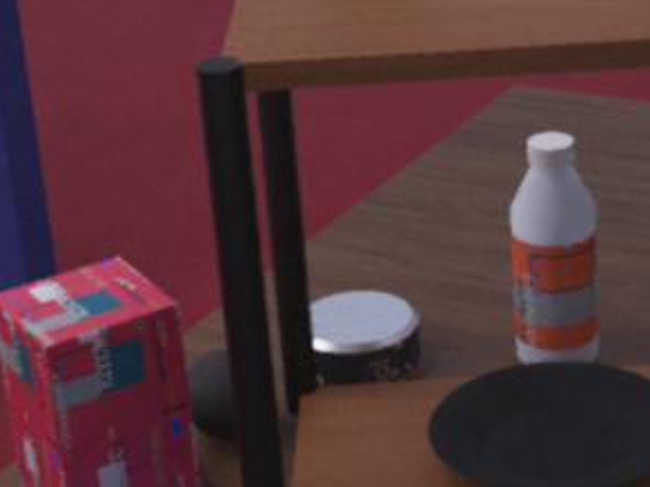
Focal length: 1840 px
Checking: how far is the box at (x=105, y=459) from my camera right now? about 95 cm
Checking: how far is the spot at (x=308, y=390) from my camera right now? about 121 cm
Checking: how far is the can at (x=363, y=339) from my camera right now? about 123 cm
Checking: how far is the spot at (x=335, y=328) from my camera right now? about 125 cm
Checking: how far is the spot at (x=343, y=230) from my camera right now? about 147 cm
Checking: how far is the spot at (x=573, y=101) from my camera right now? about 169 cm
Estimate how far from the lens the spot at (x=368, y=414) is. about 118 cm
